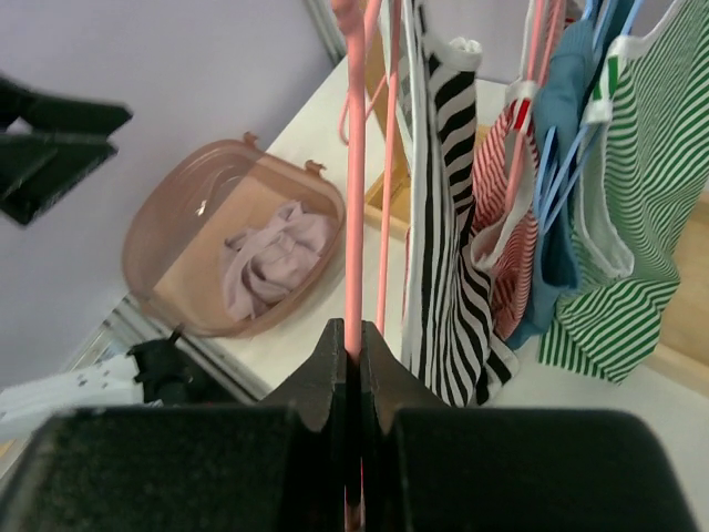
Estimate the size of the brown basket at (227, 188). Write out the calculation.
Actual size ~ 33.9 cm
Edges: (174, 326), (284, 161)
Size in the image = sqrt((284 - 174)**2 + (326 - 161)**2) = 198 px
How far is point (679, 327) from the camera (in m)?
0.543
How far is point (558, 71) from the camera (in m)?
0.252
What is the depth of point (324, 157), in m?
0.899
